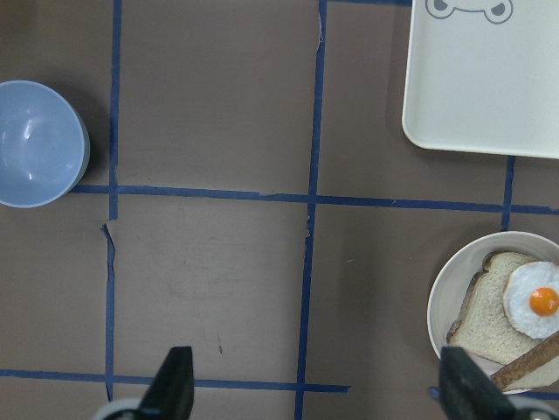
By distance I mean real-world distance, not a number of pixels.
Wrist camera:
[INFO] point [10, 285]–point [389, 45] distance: 54.5 centimeters.
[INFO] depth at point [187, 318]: 50.3 centimeters.
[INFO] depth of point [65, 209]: 49.0 centimeters.
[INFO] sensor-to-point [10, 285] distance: 49.6 centimeters.
